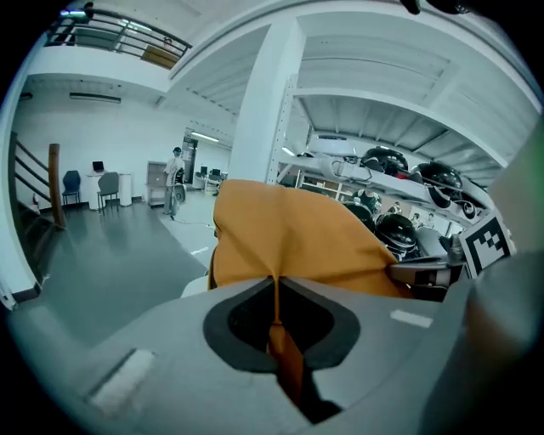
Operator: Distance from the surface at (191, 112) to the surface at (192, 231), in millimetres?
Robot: 3211
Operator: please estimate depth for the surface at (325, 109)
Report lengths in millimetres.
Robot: 668
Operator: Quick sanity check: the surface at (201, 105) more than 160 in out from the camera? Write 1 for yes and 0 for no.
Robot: 0
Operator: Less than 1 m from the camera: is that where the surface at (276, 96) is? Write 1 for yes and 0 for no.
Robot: 1
